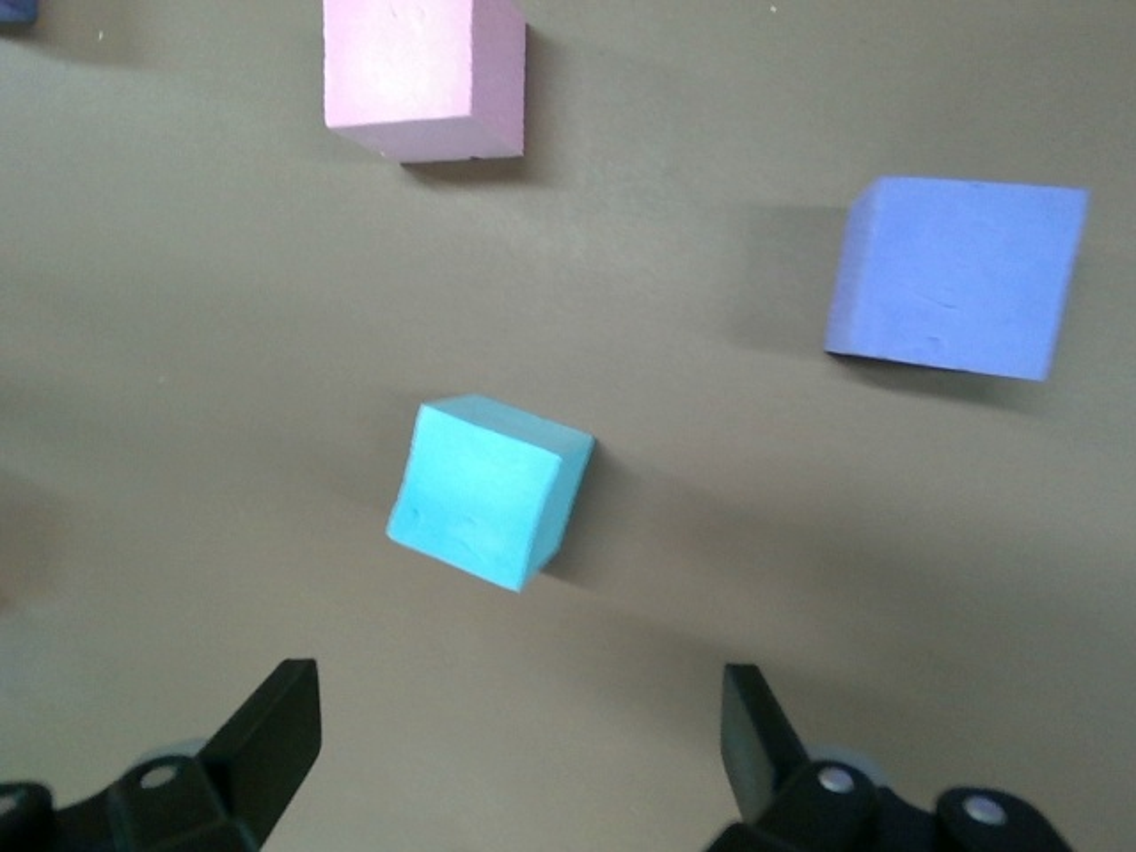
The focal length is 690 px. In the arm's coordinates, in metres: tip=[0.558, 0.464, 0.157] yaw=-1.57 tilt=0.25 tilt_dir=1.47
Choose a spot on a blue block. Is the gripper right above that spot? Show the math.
Blue block: at (955, 267)
Going straight down, the gripper lands at: (633, 523)
Error right in the image: about 0.117 m
Error up in the image: about 0.106 m
Image right, in the arm's axes = (cos(yaw), sin(yaw)) = (cos(-1.57), sin(-1.57)) = (0.001, -1.000)
Image up, in the arm's axes = (-sin(yaw), cos(yaw)) = (1.000, 0.001)
Move = error right * image right + error up * image up = 0.117 * (0.001, -1.000) + 0.106 * (1.000, 0.001) = (0.106, -0.117) m
Target = tip + move = (0.558, 0.464) + (0.106, -0.117) = (0.664, 0.347) m
Distance to move = sqrt(0.106^2 + (-0.117)^2) = 0.158 m
Lined up (within 0.02 m)? 0.158 >= 0.02, so no
